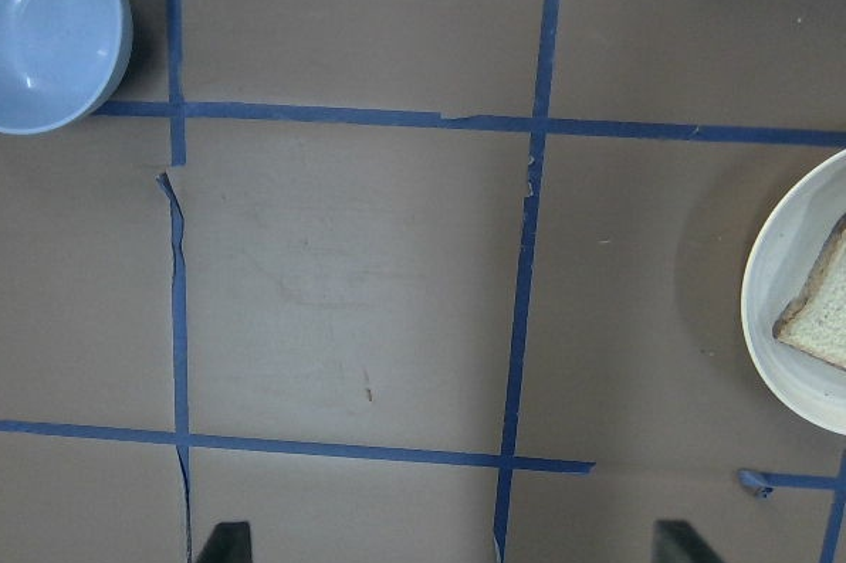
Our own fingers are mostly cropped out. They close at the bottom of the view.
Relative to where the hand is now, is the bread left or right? right
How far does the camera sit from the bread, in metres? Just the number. 0.428
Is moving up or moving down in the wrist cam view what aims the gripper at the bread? up
